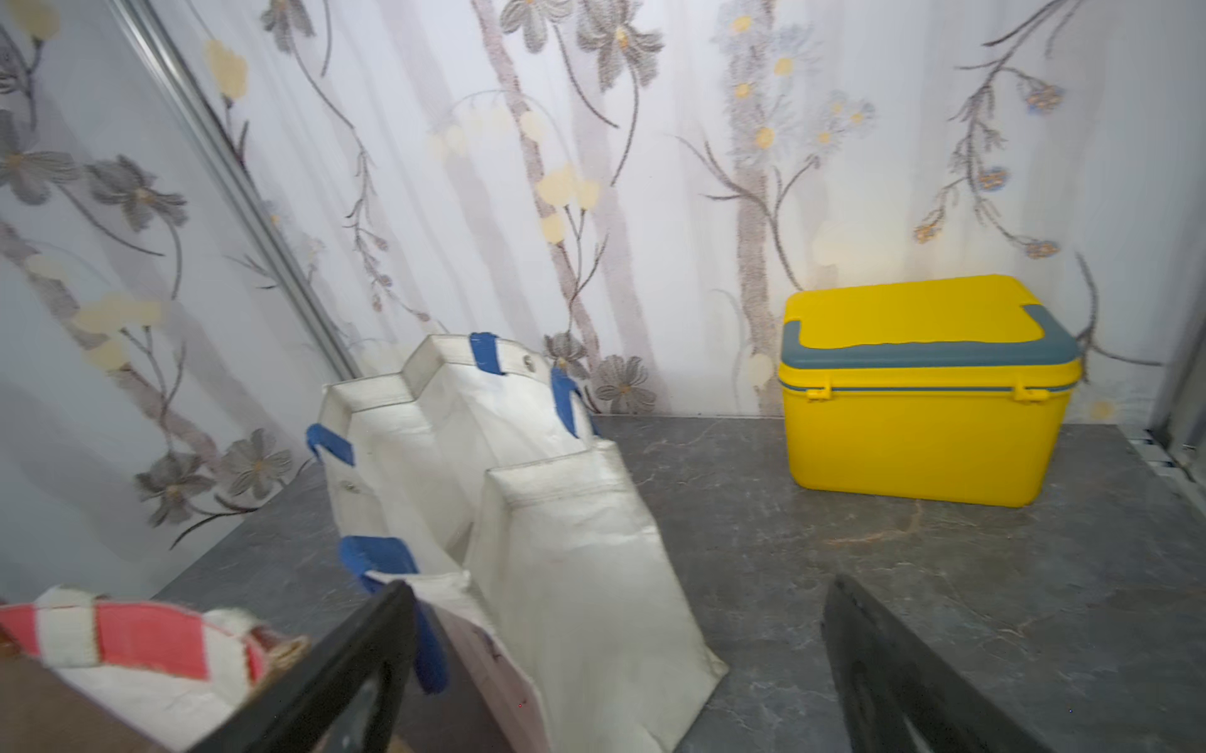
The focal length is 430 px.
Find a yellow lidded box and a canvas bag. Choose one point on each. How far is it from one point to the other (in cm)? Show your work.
Yellow lidded box: at (914, 424), depth ≈ 37.5 cm
Canvas bag: at (554, 521), depth ≈ 24.2 cm
Gap in the image plane ≈ 30.1 cm
Depth gap = 37.5 - 24.2 = 13.3 cm
Total distance = √(gap in the image plane² + depth gap²) = √(30.1² + 13.3²) = 32.9 cm
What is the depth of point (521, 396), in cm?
39.1
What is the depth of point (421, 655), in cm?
24.5
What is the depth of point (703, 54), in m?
0.433
